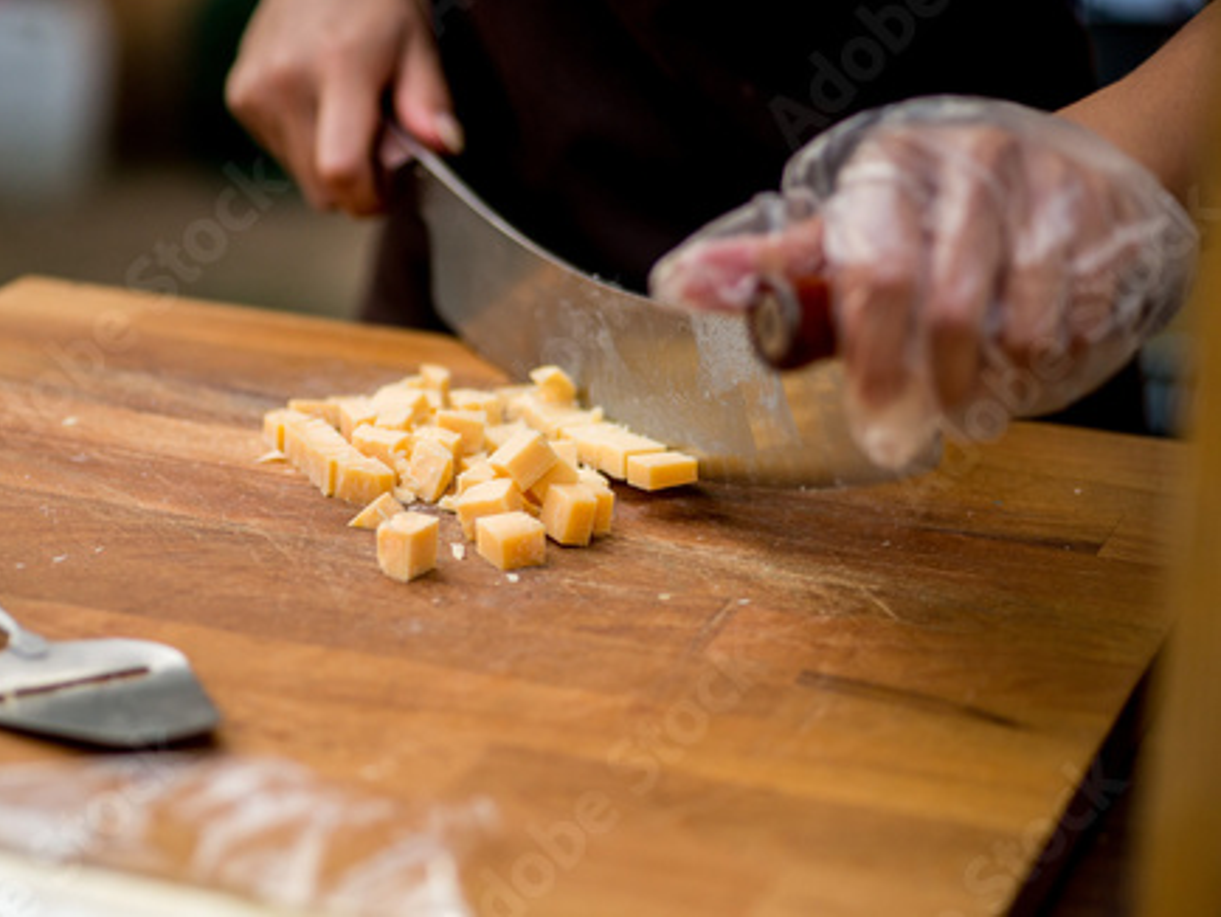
The pile of cheese cubes is how far from the camera, in cm? Round it. Answer in JSON. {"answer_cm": 80}
Checking: how far is the chef knife at (x=648, y=350) from my camera right now, in cm? Round it. Answer in JSON. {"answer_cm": 80}
Kindly provide the distance between the pile of cheese cubes at (x=468, y=462) and the chef knife at (x=648, y=350). Use cm. Round it. Answer in JSON. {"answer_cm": 7}
